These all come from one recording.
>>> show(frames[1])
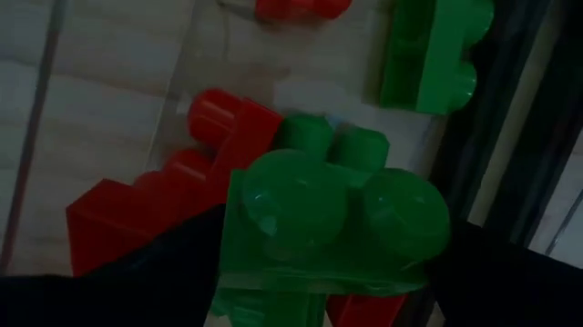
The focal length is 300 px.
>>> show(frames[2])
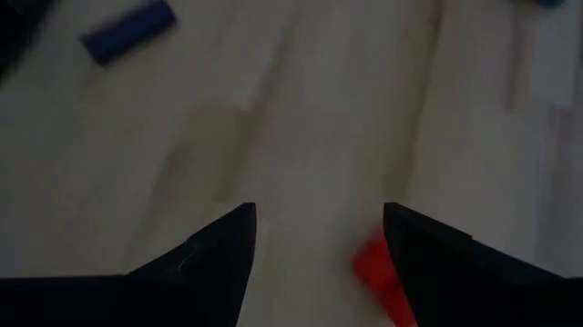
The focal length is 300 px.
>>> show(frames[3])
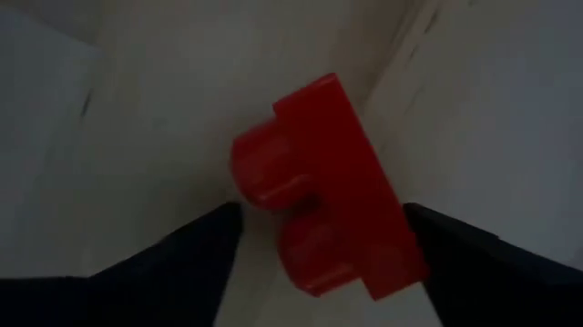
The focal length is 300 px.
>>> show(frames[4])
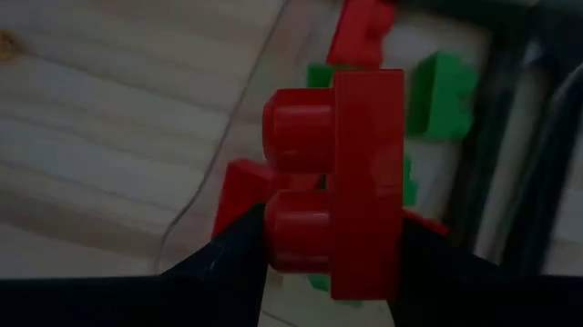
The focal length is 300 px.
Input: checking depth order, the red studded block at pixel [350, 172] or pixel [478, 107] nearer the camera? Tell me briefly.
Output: That's the red studded block at pixel [350, 172].
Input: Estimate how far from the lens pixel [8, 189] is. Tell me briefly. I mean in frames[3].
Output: The camera is 9.3 centimetres from pixel [8, 189].
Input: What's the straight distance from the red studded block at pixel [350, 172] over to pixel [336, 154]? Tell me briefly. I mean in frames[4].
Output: Approximately 0.6 centimetres.
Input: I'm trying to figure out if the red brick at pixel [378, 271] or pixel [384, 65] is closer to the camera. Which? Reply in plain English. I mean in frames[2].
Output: The red brick at pixel [378, 271], by the look of it.
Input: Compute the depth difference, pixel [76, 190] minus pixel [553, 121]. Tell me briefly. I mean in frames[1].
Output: Looks like -2.5 centimetres.
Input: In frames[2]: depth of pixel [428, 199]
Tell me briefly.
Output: 23.6 centimetres.
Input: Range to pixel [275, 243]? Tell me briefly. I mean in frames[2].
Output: Pixel [275, 243] sits about 21.8 centimetres away.
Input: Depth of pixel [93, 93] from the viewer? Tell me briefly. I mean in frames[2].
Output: Approximately 24.1 centimetres.
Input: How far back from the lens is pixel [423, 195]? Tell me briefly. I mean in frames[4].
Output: It's 25.3 centimetres away.
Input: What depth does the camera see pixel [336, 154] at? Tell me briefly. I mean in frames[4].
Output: Somewhere near 7.7 centimetres.
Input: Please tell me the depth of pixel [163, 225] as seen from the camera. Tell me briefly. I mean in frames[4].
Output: The camera is 25.2 centimetres from pixel [163, 225].
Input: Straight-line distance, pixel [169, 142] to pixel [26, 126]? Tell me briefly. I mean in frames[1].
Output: Estimated: 6.7 centimetres.
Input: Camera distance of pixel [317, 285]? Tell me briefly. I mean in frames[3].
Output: Pixel [317, 285] sits about 8.5 centimetres away.
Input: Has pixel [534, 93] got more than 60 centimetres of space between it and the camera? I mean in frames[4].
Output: nope
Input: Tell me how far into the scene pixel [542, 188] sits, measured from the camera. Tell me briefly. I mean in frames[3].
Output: Looks like 11.2 centimetres.
